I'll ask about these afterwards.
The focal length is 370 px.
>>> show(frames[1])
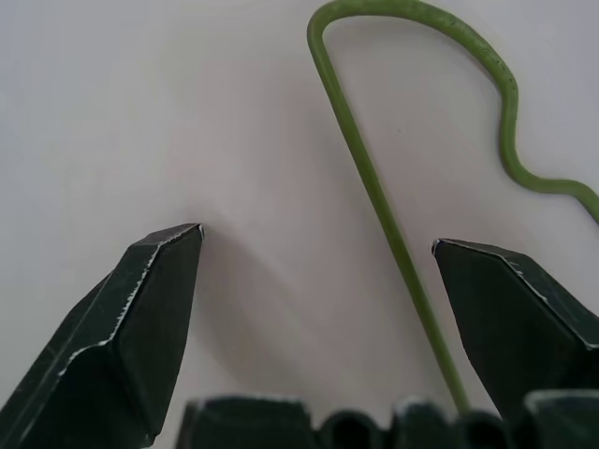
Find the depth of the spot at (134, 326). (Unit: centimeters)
about 6.1 centimetres

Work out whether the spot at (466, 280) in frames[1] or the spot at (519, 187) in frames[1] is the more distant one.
the spot at (519, 187) in frames[1]

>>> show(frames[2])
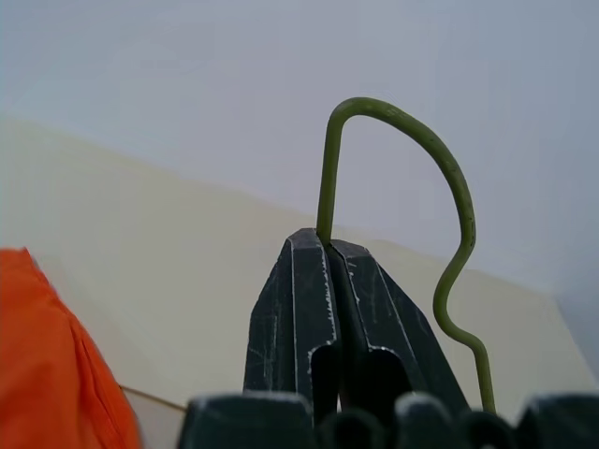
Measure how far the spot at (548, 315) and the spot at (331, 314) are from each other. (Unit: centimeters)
about 71.8 centimetres

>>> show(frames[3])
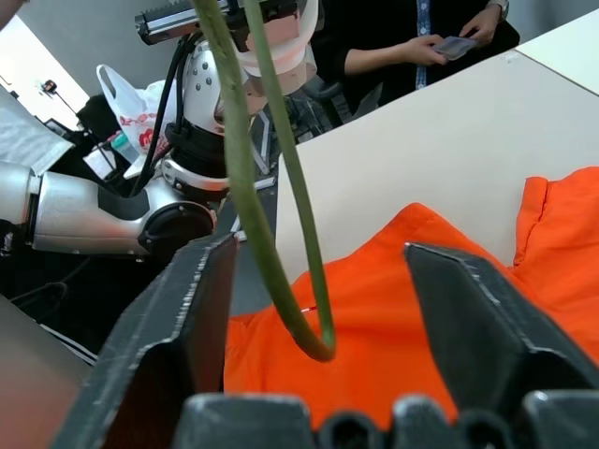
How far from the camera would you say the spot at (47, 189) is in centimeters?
about 29.8 centimetres

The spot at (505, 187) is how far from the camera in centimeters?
about 35.9 centimetres

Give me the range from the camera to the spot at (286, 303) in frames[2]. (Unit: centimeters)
about 6.5 centimetres

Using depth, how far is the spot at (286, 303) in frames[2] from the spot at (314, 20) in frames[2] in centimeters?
about 50.4 centimetres

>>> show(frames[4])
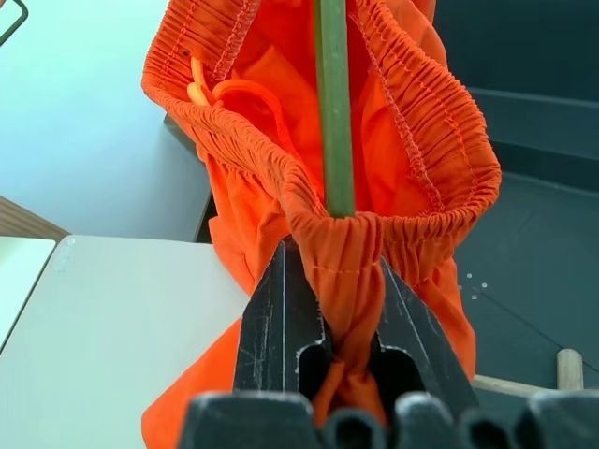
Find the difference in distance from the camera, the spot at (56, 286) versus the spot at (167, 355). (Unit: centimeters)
about 9.0 centimetres

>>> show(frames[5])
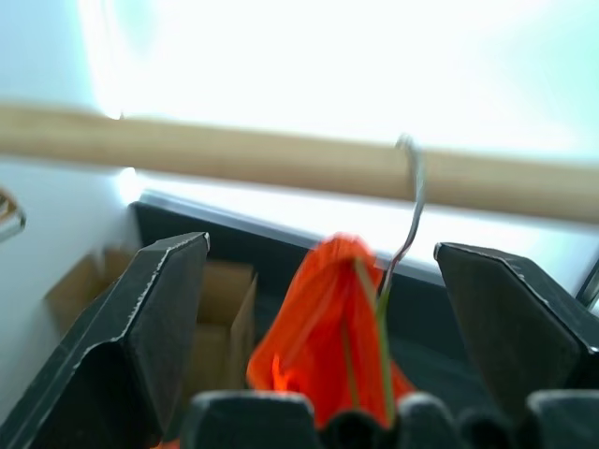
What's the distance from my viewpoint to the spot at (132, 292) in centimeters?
about 6.7 centimetres

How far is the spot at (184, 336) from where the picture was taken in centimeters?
about 8.1 centimetres

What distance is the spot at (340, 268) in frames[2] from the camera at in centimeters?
about 7.5 centimetres

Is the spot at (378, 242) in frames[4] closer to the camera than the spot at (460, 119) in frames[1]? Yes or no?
yes

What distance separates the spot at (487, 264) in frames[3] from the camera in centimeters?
about 7.5 centimetres

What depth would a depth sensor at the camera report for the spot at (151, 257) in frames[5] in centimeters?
about 7.7 centimetres

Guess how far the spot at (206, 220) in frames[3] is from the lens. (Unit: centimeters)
about 34.1 centimetres

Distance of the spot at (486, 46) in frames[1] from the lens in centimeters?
about 10.6 centimetres

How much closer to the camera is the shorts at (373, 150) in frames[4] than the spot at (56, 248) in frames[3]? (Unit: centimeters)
19.0 centimetres

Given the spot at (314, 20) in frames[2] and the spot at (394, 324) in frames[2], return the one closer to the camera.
the spot at (394, 324) in frames[2]

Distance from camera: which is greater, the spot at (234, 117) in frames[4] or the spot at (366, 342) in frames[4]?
the spot at (234, 117) in frames[4]

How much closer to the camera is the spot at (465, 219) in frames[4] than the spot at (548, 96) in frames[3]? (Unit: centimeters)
34.2 centimetres

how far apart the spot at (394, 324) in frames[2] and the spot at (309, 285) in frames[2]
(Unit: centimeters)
about 1.6 centimetres

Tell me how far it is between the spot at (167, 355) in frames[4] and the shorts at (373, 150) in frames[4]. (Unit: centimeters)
about 26.1 centimetres

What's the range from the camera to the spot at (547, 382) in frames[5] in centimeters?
about 6.5 centimetres

